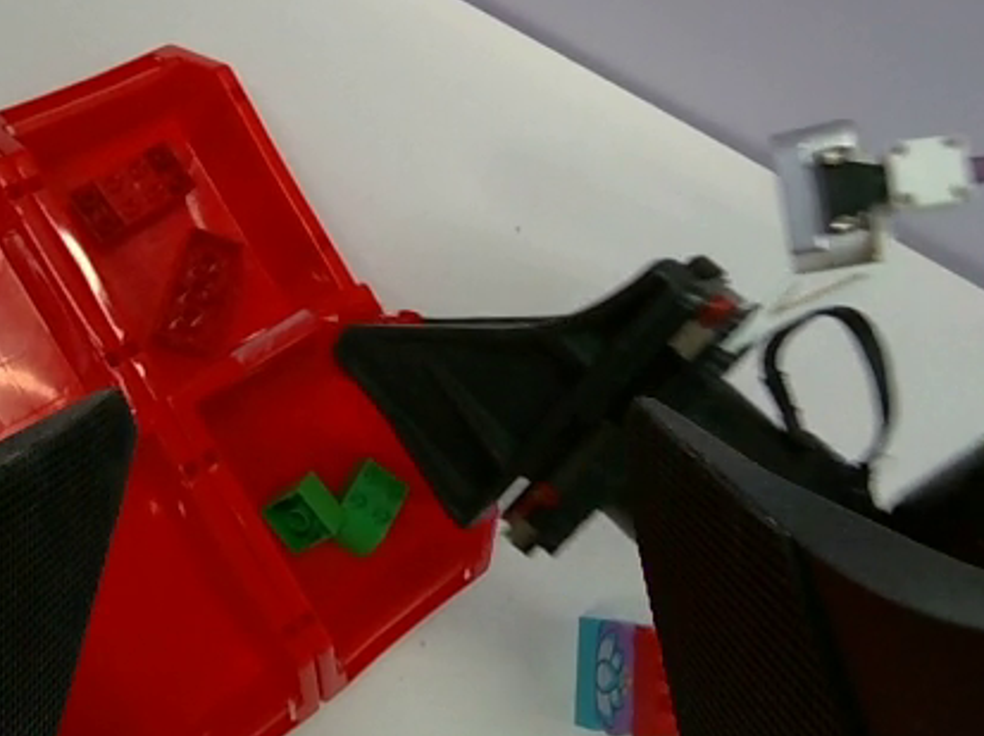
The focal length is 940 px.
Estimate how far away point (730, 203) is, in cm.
71.3
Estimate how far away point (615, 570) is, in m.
0.601
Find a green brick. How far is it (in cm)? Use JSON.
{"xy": [375, 494], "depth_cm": 52.1}
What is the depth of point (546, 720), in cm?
55.8
